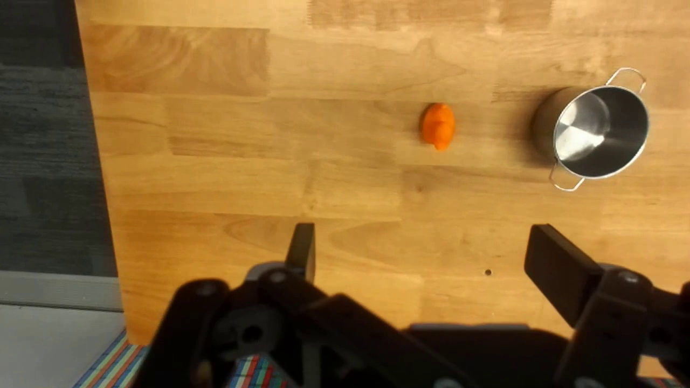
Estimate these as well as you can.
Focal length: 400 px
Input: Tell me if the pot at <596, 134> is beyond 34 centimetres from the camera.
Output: Yes.
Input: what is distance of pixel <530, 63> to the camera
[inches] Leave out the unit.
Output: 18.1
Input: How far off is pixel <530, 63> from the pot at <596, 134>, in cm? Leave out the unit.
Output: 11.6
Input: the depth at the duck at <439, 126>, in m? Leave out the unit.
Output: 0.456
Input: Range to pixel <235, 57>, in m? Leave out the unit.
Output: 0.482
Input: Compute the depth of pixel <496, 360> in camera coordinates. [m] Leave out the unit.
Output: 0.085
